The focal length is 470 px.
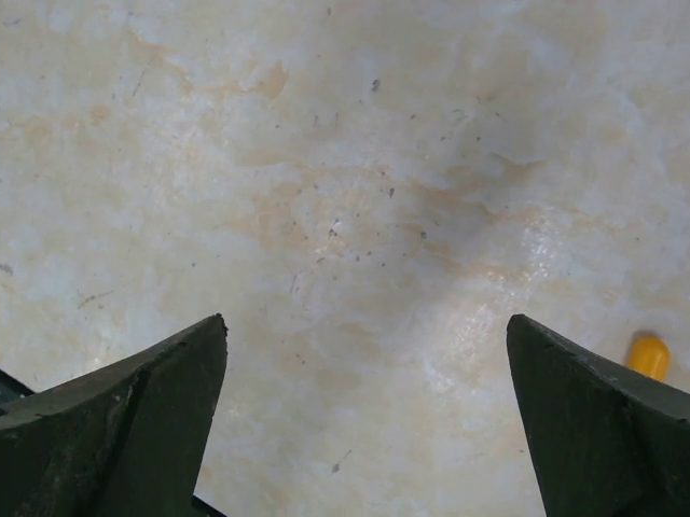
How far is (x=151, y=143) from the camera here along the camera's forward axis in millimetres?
284

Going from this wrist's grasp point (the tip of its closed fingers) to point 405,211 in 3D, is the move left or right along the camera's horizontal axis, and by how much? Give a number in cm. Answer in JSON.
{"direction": "right", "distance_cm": 2.7}

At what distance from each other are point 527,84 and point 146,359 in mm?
211

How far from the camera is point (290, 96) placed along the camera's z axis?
257mm

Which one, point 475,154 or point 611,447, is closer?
point 611,447

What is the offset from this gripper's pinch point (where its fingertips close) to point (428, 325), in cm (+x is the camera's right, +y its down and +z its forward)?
(4.1, 1.7, 11.7)

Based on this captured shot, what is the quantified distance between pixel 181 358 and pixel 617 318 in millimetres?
222

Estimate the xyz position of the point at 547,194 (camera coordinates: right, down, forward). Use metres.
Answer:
(0.105, -0.033, 0.234)

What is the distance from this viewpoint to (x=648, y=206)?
8.78 inches

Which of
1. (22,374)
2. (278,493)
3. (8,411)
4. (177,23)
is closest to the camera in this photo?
(8,411)

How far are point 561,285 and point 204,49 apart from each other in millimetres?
235

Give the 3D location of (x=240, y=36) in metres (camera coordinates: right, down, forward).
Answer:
(-0.056, -0.120, 0.256)

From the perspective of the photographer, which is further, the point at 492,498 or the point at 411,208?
the point at 492,498

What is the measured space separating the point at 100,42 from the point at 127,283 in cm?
14.5

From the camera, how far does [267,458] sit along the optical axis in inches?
12.38

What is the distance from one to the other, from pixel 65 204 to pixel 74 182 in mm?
17

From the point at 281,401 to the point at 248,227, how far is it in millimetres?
113

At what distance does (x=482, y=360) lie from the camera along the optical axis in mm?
262

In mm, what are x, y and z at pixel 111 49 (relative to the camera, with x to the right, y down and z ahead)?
(-134, -121, 277)

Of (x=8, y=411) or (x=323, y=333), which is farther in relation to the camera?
(x=323, y=333)

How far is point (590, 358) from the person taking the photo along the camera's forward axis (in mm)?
103

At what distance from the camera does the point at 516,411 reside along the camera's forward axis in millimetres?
264

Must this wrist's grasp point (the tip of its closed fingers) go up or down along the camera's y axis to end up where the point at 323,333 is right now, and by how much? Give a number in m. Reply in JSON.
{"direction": "down", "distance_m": 0.024}

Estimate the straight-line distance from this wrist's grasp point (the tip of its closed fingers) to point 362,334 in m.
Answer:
0.131

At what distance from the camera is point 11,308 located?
1.116ft

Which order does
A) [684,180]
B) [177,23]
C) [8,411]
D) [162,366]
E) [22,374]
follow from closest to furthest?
[8,411] → [162,366] → [684,180] → [177,23] → [22,374]

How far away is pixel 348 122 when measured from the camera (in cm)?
25.2
